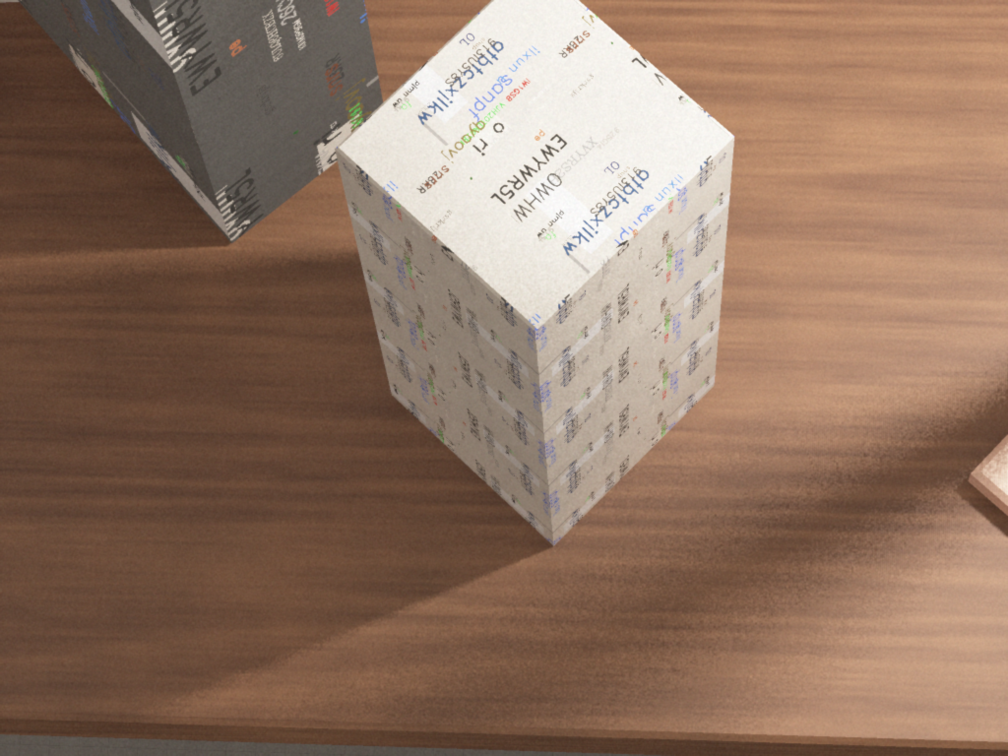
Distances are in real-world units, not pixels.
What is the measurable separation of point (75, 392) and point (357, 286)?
3.77 inches

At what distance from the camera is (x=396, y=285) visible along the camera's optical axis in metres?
0.873

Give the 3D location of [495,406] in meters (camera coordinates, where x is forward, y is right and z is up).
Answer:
(0.892, -0.002, -0.008)

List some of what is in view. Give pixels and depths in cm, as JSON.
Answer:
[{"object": "box", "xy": [542, 251], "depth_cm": 79.4}]

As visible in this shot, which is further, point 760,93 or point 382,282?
point 760,93

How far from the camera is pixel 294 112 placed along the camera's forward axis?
3.179 feet

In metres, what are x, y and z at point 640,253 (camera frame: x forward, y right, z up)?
(0.813, 0.035, 0.032)

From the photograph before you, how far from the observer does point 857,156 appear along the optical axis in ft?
3.345

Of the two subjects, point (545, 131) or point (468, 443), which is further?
point (468, 443)

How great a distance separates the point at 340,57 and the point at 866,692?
25.1cm

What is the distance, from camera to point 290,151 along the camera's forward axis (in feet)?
3.249

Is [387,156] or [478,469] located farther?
[478,469]

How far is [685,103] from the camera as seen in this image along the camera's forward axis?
0.805m

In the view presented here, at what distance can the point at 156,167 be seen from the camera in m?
1.028

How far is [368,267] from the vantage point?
0.882 meters

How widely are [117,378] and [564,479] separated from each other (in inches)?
6.40

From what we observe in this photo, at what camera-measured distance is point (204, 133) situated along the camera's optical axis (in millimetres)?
934

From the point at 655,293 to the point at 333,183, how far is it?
0.650ft
